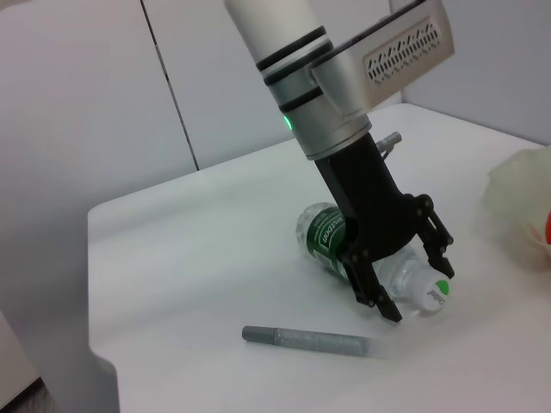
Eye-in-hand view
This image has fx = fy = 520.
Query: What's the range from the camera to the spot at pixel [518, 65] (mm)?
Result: roughly 675 millimetres
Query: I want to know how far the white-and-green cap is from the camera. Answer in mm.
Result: roughly 426 millimetres
